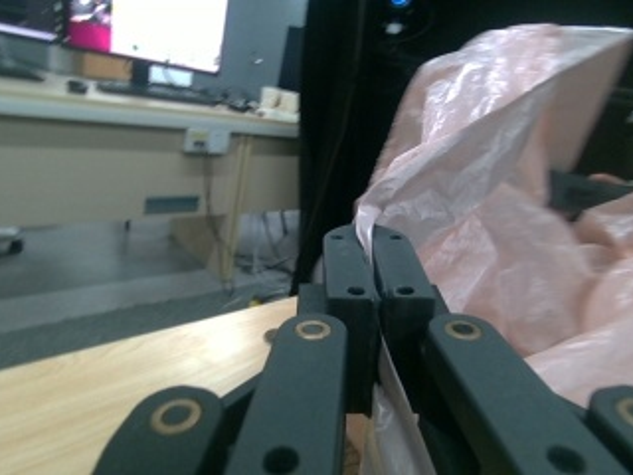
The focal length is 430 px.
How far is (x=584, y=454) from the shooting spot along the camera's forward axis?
0.152ft

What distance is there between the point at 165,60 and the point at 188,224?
73.1 centimetres

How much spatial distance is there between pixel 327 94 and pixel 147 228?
127.2 centimetres

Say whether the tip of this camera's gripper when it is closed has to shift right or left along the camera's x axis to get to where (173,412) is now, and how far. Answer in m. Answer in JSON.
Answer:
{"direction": "left", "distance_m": 0.029}

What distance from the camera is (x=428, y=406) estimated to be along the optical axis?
0.243 ft

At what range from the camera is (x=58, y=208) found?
1.381 meters

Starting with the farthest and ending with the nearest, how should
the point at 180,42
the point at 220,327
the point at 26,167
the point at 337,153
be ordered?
the point at 180,42
the point at 337,153
the point at 26,167
the point at 220,327

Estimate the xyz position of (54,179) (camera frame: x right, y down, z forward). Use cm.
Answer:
(-81.6, -18.2, 133.6)

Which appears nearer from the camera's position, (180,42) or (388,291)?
(388,291)

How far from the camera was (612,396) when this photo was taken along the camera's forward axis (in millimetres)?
57

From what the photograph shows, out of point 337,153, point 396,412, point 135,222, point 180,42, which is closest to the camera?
point 396,412

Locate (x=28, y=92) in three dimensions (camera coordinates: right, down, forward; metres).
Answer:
(-0.824, -0.417, 1.228)

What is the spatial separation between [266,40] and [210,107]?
3.402 meters

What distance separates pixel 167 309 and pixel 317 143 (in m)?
0.845

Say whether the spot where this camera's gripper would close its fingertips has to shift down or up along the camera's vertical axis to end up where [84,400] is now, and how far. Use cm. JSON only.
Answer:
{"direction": "down", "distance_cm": 15.6}

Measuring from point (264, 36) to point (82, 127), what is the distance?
3.767m

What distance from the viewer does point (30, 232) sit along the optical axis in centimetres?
194.8

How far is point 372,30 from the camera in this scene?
4.698 ft

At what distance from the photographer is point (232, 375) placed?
0.508m

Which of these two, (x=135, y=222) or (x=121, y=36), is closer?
(x=121, y=36)

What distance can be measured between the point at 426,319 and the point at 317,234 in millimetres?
1622

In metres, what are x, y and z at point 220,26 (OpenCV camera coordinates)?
(-0.398, -0.874, 1.778)

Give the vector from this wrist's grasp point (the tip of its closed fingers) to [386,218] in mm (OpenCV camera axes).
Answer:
(13, -14, 28)

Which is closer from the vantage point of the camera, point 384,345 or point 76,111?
point 384,345

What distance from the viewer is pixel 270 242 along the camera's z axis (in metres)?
2.218

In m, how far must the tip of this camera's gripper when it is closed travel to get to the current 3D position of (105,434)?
0.395

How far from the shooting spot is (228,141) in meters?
1.634
